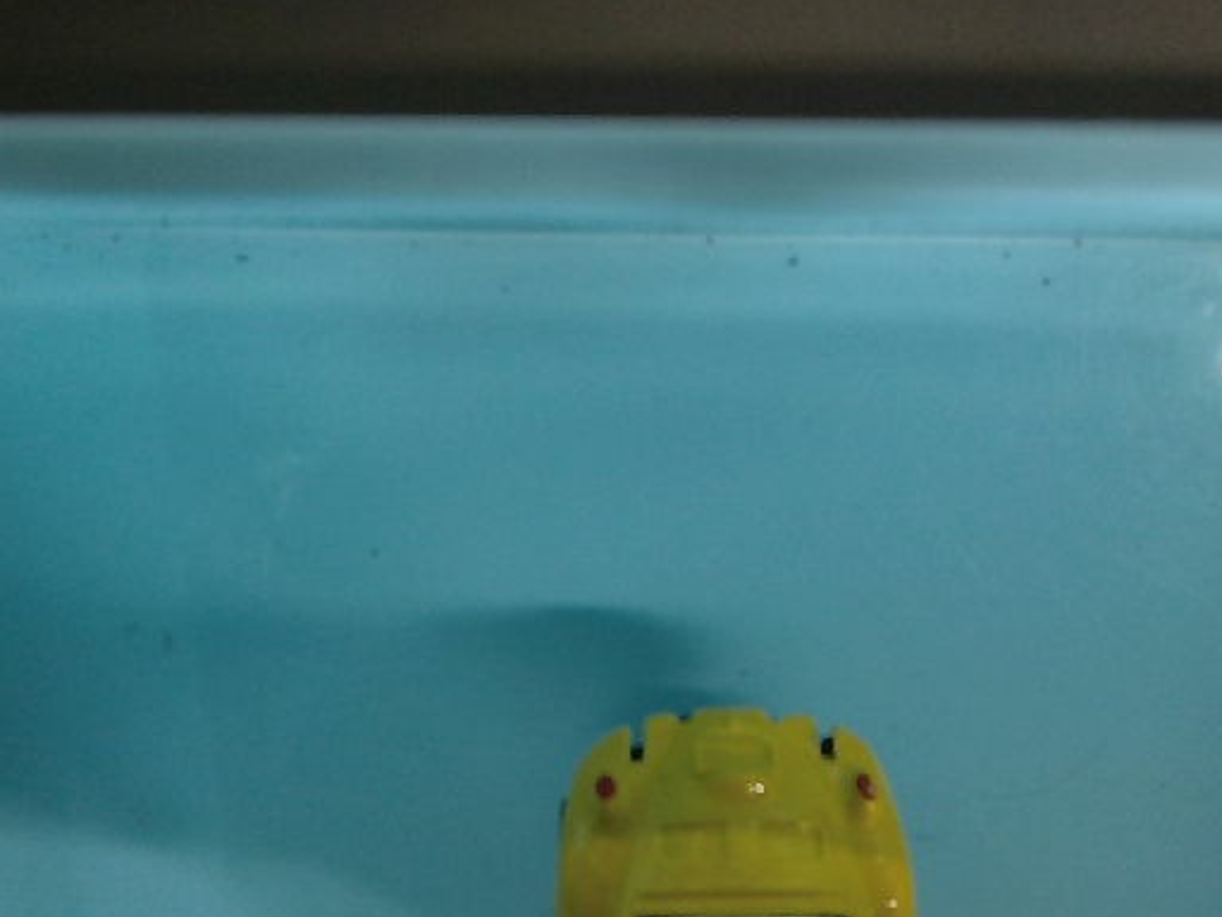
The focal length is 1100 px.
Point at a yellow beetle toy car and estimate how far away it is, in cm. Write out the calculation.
Position in the image: (733, 887)
Endpoints: (559, 874), (910, 874)
Span in the image = 910 − 559 = 351 px
True span ≈ 4.1 cm
Distance = focal length × true span / span in the image = 1100 × 4.1 / 351 = 12.8 cm
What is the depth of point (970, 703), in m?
0.176
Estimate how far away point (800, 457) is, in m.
0.168
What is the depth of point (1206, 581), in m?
0.169
